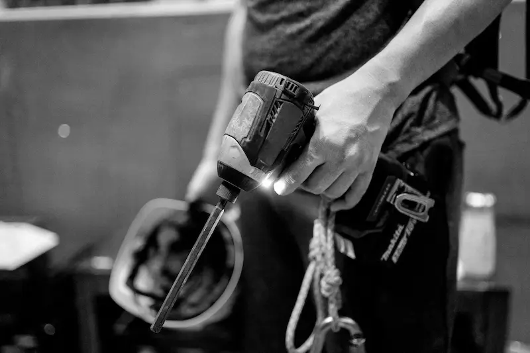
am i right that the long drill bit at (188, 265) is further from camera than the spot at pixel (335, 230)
no
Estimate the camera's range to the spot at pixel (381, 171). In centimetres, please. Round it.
approximately 53 centimetres
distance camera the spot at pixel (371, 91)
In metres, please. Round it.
approximately 0.49 metres
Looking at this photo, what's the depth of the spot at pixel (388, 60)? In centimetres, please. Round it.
approximately 49 centimetres
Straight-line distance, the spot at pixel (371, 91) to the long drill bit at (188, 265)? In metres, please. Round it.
approximately 0.23 metres
